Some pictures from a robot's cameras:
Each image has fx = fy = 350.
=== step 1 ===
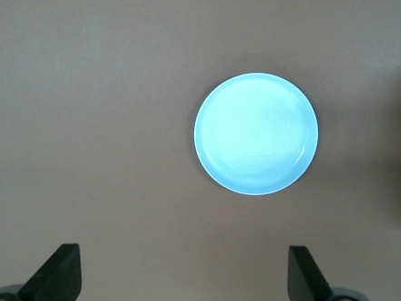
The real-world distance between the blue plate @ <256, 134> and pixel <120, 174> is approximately 22.4 centimeters.
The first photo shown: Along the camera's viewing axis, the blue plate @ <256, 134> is 53.8 centimeters out.
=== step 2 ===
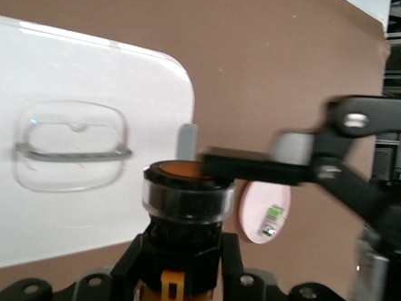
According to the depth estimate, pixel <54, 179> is 36.2 centimeters from the camera.
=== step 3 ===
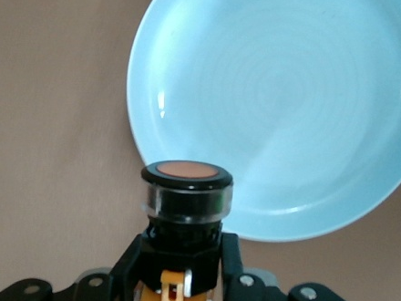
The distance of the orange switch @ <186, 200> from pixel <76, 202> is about 13.3 centimeters.
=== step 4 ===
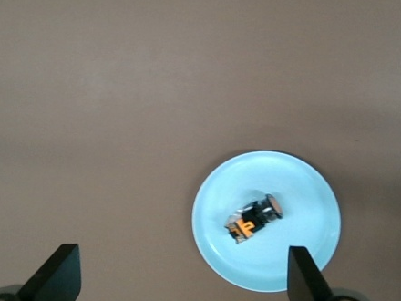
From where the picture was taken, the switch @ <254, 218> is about 43.2 centimeters away.
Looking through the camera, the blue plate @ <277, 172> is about 44.9 centimeters away.
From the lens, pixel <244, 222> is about 43.5 centimeters away.
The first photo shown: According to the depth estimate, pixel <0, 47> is 54.4 centimeters from the camera.
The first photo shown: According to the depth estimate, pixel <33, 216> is 59.4 centimeters from the camera.
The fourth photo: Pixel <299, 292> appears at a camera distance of 13.4 centimeters.
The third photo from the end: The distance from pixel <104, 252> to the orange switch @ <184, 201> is 50.7 centimeters.
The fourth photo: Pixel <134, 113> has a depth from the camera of 47.3 centimeters.
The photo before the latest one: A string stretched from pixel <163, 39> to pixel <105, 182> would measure 9.9 centimeters.
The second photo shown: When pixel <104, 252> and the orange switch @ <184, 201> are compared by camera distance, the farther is pixel <104, 252>.
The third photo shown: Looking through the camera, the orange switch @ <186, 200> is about 12.8 centimeters away.
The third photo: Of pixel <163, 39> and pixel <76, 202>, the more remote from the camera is pixel <76, 202>.
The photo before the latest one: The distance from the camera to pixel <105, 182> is 23.2 centimeters.
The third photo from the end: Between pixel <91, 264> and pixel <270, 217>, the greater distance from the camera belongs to pixel <270, 217>.
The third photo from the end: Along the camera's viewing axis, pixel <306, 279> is 105.2 centimeters out.
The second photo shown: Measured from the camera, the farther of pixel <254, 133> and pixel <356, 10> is pixel <356, 10>.
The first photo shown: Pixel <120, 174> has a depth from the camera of 57.1 centimeters.
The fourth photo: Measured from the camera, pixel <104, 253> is 51.0 centimeters away.
